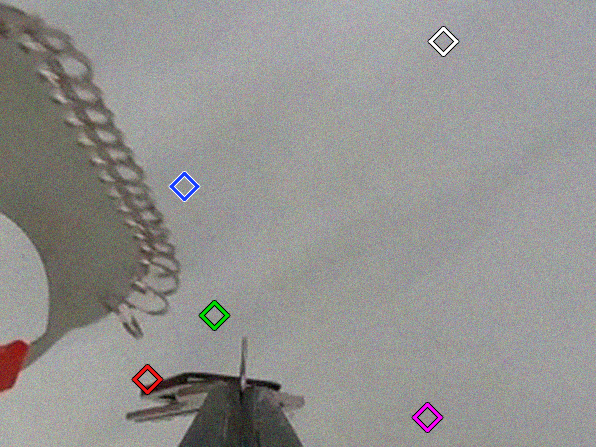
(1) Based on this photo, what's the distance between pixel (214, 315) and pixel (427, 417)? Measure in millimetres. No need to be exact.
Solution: 122
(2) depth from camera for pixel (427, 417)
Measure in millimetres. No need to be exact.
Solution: 398
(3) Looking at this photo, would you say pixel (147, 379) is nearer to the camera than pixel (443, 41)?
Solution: yep
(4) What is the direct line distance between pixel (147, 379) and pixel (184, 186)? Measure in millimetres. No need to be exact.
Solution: 112
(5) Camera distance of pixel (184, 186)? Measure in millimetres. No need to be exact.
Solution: 444
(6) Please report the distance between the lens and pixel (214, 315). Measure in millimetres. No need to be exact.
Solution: 413
